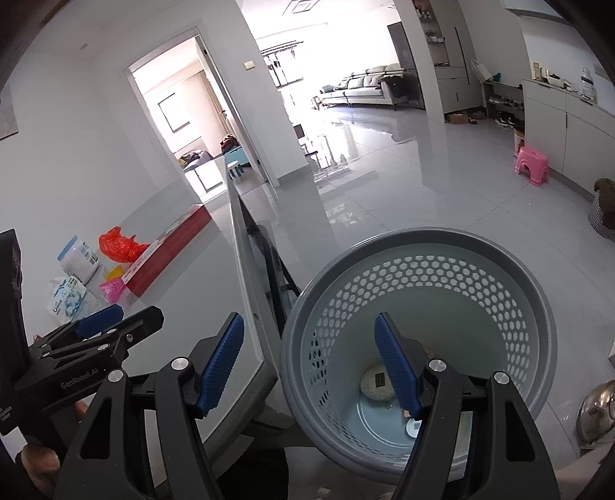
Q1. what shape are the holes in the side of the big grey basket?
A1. rounded, like small ovals

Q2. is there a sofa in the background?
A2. yes, there's a light-coloured sofa at the far end of the room.

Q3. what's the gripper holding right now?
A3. it doesn't seem to be holding anything, its jaws are open.

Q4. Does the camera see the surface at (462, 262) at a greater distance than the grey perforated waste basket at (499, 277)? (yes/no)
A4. yes

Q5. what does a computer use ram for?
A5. short-term storage for running programs

